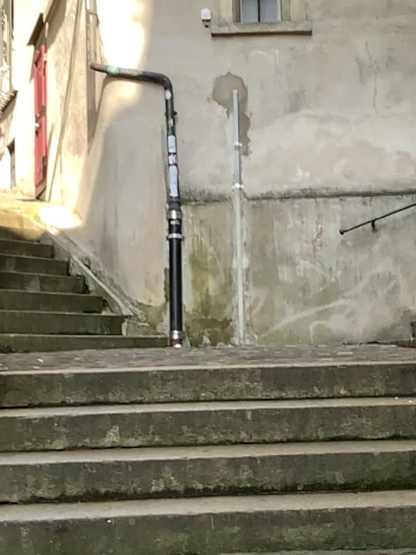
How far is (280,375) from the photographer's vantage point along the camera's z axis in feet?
14.7

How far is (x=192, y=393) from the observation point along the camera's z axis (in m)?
4.42

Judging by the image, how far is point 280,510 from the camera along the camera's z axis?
3.59m

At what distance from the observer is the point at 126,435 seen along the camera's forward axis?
4136 mm

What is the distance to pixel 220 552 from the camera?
3349 mm

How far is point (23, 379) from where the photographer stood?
14.5 feet

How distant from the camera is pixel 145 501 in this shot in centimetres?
372
